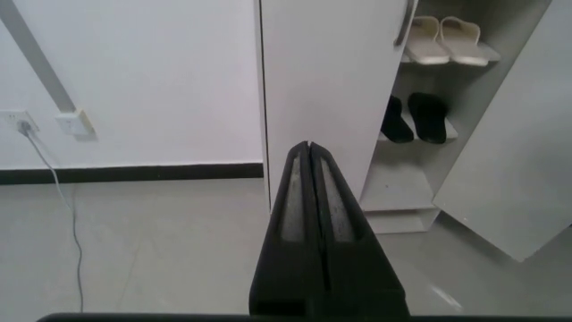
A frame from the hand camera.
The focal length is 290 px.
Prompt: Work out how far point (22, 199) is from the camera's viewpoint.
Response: Approximately 1.060 metres.

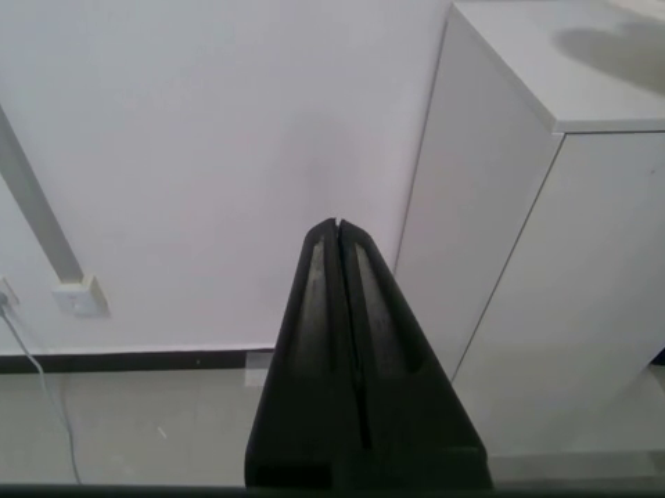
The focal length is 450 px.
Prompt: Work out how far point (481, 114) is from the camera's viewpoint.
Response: Approximately 0.468 metres.

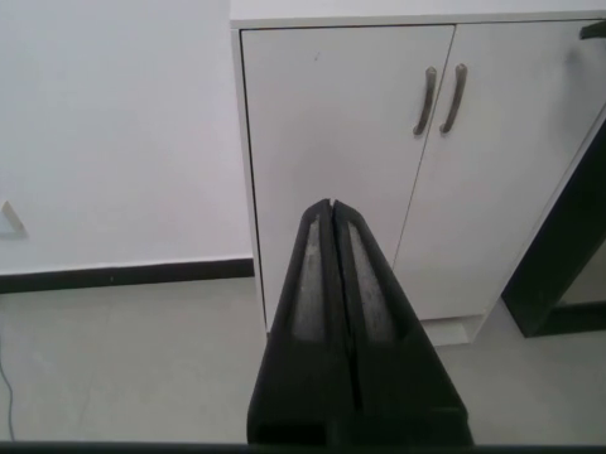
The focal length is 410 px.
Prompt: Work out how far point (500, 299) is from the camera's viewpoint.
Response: Approximately 1.188 metres.

